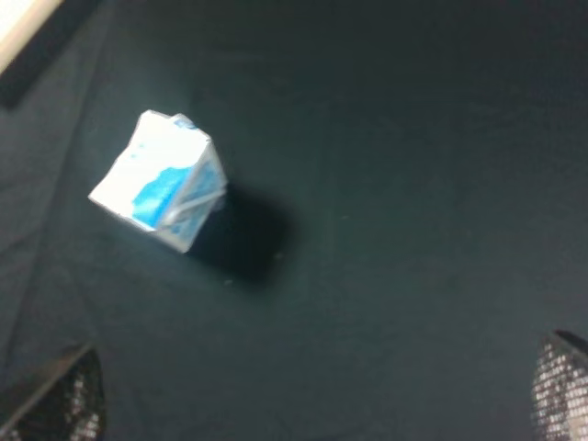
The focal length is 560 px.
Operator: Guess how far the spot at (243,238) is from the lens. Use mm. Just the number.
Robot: 424
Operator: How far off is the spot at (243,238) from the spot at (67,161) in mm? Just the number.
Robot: 148
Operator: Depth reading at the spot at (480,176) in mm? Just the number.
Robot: 444
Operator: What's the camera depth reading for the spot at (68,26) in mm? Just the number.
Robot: 461
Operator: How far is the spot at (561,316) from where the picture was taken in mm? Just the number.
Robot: 421
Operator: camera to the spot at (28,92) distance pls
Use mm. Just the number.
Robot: 445
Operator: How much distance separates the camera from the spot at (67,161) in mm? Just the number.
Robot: 433
